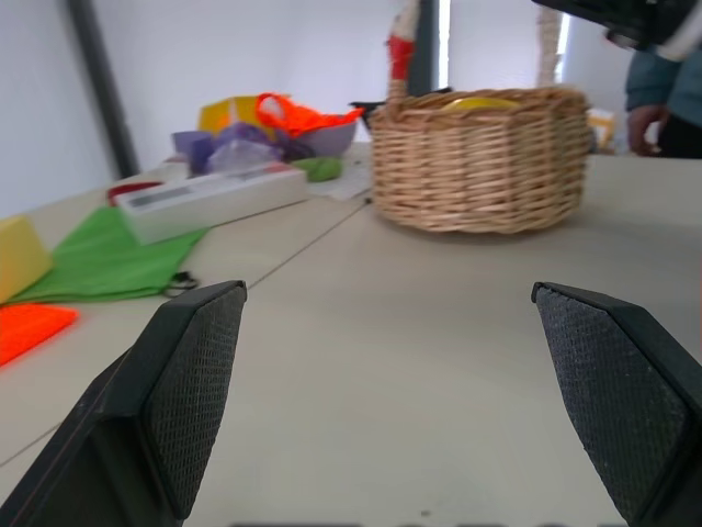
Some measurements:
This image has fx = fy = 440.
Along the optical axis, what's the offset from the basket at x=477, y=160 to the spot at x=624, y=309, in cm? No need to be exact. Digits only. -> -26
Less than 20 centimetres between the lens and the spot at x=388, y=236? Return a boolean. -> False
